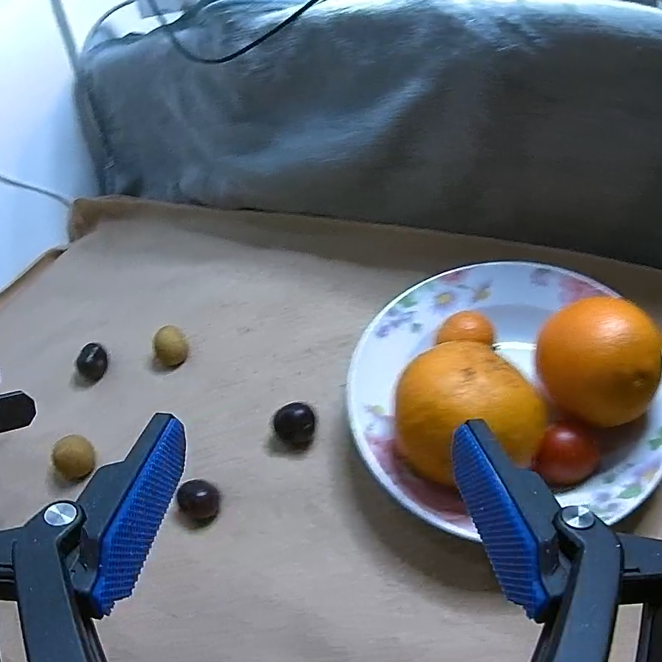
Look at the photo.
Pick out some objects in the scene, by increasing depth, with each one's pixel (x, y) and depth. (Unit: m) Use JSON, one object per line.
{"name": "orange fruit", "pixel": [450, 384], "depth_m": 0.175}
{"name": "red tomato", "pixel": [568, 453], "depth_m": 0.177}
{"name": "black olive", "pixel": [199, 499], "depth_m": 0.211}
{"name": "orange fruit", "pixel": [473, 326], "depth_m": 0.236}
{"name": "black olive", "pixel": [295, 423], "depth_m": 0.236}
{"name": "green olive", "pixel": [73, 456], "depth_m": 0.237}
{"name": "green olive", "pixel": [171, 347], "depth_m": 0.305}
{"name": "black olive", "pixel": [91, 362], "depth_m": 0.309}

